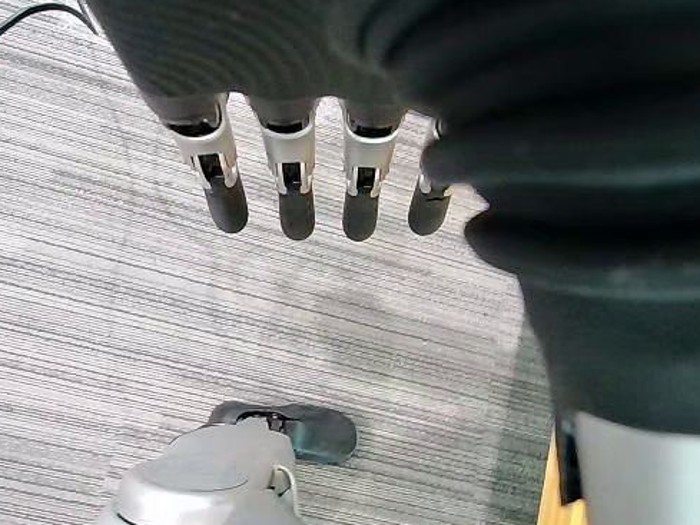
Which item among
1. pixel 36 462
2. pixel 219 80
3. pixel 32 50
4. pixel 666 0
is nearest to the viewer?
pixel 666 0

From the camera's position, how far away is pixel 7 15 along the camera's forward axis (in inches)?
23.62

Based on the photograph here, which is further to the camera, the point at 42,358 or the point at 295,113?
the point at 42,358

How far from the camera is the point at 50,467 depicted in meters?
0.482

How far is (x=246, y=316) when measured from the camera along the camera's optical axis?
56.2 cm

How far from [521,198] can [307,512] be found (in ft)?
1.874

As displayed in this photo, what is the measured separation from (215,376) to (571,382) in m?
0.536

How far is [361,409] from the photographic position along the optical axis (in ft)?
1.836

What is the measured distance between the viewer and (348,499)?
1.739 ft

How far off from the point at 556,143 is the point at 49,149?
0.677 meters

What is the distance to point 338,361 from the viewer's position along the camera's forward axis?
0.569 meters

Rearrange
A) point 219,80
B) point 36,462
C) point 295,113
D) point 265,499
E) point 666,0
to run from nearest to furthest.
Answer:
1. point 666,0
2. point 219,80
3. point 295,113
4. point 265,499
5. point 36,462

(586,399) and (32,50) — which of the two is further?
(32,50)

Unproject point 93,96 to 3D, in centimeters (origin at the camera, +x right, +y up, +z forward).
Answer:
(-34.3, 22.0, 59.5)

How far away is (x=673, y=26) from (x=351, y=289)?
556 mm

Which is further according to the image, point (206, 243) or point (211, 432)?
point (206, 243)

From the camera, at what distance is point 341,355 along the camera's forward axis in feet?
1.875

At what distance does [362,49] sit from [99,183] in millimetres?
601

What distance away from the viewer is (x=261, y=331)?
1.842 feet

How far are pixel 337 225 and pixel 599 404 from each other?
56.0 centimetres

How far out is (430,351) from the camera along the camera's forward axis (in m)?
0.593

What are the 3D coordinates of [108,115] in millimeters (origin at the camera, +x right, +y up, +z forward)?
(-324, 195, 592)

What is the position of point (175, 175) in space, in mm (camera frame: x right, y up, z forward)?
(-235, 116, 589)
